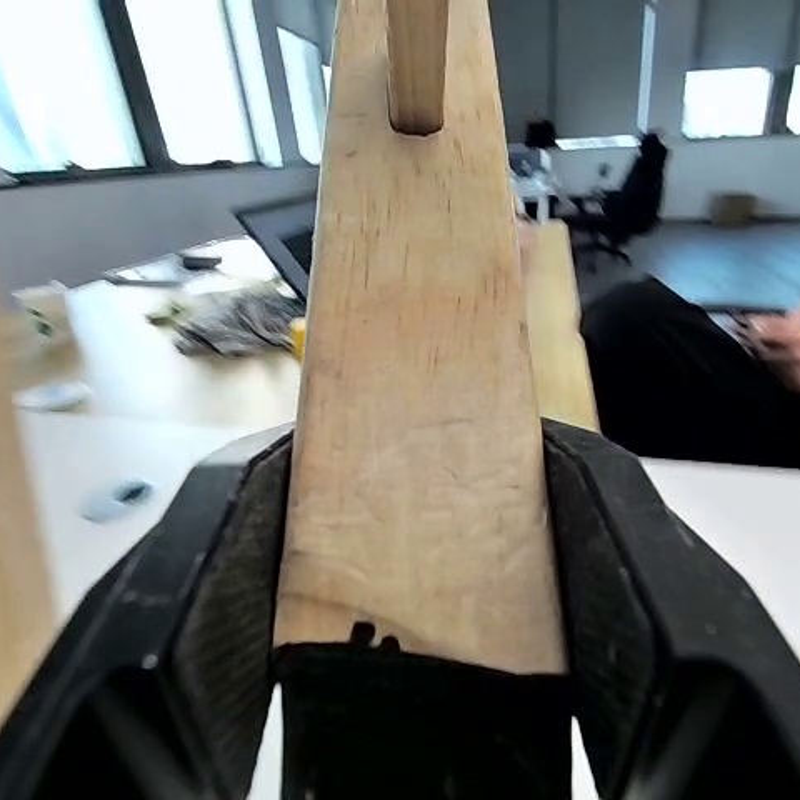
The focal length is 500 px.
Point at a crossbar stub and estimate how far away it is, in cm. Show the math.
Position in the image: (415, 60)
Opposite edges: (389, 68), (444, 68)
Span in the image = 444 - 389 = 55 px
Actual span ≈ 1.1 cm
Distance from the camera = focal length · actual span / span in the image = 500 · 1.1 / 55 = 10.0 cm
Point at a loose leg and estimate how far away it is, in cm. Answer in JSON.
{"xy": [424, 417], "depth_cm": 8.6}
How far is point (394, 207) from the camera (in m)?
0.105
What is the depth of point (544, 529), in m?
0.077
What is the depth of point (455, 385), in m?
0.088
